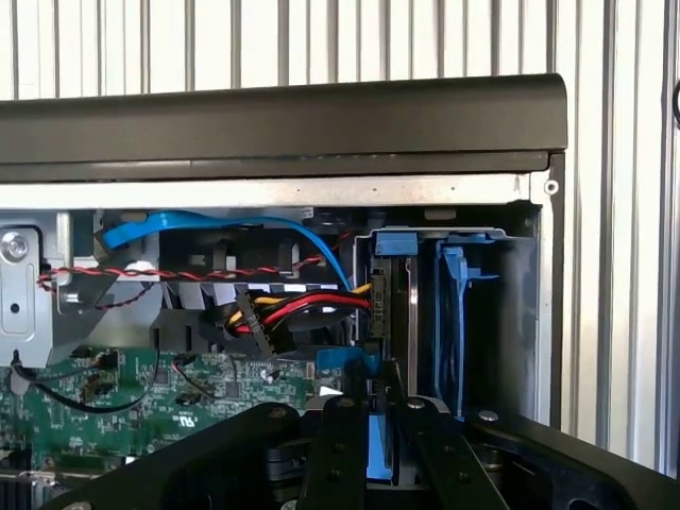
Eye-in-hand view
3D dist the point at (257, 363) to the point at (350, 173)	21 cm
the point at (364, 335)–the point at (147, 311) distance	24 cm
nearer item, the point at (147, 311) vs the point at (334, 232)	The point at (334, 232)
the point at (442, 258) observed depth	19 cm
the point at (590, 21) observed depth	31 cm
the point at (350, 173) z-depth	16 cm
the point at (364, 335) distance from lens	18 cm
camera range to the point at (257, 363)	32 cm
